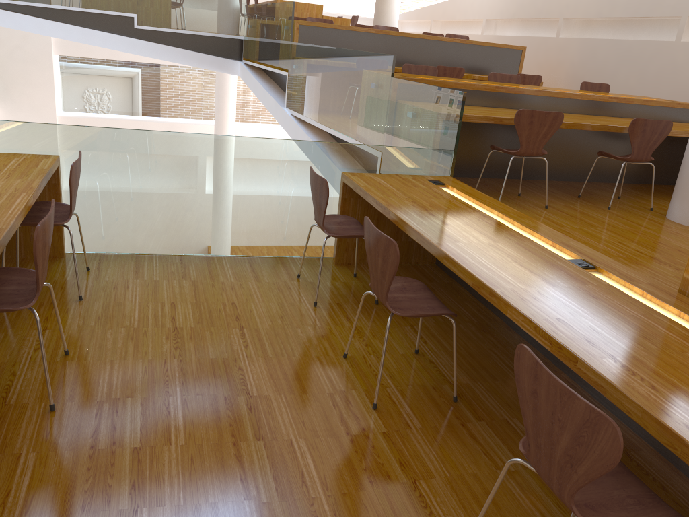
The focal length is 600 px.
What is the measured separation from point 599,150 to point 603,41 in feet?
9.91

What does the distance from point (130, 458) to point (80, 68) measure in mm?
13052

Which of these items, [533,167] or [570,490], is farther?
[533,167]

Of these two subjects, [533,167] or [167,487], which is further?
[533,167]

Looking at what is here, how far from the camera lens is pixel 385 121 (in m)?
4.86

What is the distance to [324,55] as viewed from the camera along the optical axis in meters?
6.09

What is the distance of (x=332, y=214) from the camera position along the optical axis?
3521 millimetres

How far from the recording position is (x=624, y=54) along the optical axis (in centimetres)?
736

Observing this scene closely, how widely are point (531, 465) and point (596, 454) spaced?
337 mm

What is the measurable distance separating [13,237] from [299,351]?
189 centimetres

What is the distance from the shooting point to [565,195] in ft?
16.1

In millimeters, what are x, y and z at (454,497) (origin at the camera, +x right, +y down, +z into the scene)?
(360, 783, 1953)

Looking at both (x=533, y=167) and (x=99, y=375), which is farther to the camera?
(x=533, y=167)

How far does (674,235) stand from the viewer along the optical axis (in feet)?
13.2

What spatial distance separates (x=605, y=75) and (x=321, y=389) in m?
6.87

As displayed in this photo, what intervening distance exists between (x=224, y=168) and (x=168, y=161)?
328mm

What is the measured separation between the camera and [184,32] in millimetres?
9080

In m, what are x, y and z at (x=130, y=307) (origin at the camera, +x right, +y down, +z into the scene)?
(-1.08, 0.25, 3.01)

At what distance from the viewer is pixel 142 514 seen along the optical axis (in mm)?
1754

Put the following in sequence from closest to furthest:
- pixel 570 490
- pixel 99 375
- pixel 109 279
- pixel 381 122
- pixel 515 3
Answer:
pixel 570 490 < pixel 99 375 < pixel 109 279 < pixel 381 122 < pixel 515 3

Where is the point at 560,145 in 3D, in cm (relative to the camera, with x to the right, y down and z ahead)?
(194, -102, 536)

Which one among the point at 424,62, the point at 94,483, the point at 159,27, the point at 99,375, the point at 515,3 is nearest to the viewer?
the point at 94,483

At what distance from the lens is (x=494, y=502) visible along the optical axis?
1951 mm
